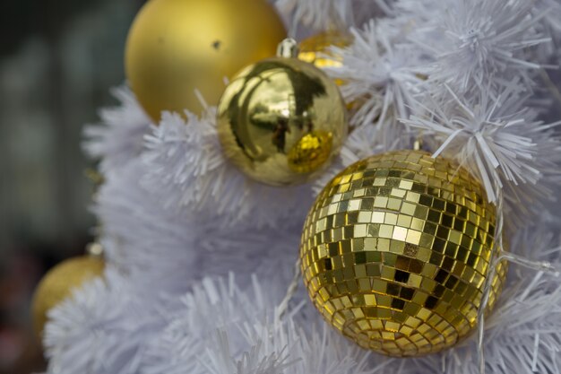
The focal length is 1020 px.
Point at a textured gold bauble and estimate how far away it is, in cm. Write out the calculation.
Location: (401, 253)
Endpoints: (393, 355), (406, 151)
Size in pixels = sqrt((406 - 393)**2 + (355 - 151)**2) = 204 px
Actual size ~ 8.0 cm
Depth = focal length * actual size / size in pixels = 1020 * 8.0 / 204 = 40.0 cm
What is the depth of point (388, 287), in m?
0.393
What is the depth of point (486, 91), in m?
0.405
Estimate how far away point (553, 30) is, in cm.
43.4
